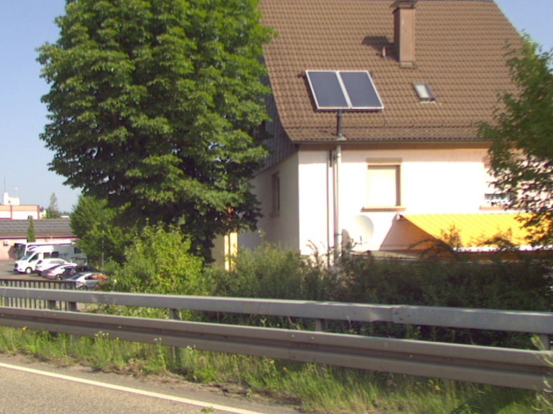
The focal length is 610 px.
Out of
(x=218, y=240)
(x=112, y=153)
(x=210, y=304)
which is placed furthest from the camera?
(x=218, y=240)

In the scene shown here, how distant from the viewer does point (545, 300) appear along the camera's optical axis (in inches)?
286

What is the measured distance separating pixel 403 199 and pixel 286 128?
399 cm

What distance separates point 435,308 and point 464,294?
1.25 ft

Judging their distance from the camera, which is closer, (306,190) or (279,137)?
(306,190)

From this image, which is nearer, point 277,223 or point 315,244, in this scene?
point 315,244

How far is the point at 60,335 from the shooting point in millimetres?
7952

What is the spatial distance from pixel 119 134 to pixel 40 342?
995cm

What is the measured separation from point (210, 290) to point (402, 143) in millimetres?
11260

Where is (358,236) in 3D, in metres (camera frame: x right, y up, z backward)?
(2.28, -0.85, -18.05)

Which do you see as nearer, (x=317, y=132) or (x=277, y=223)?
(x=317, y=132)

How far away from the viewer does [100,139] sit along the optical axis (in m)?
17.7

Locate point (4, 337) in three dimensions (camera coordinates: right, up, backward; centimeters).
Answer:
(-409, -192, -864)

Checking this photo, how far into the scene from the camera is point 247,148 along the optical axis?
60.4 feet

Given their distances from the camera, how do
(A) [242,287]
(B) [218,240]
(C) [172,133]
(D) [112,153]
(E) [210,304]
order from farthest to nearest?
1. (B) [218,240]
2. (D) [112,153]
3. (C) [172,133]
4. (E) [210,304]
5. (A) [242,287]

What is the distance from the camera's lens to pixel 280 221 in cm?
2034

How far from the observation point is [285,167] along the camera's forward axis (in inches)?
772

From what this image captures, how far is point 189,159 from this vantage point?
17.3m

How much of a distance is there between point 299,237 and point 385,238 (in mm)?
2533

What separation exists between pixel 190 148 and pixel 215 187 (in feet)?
8.50

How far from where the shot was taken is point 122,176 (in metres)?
17.1

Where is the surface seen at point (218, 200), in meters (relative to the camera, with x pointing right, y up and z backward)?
(-1.85, 0.22, -19.28)

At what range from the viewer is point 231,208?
61.9 feet
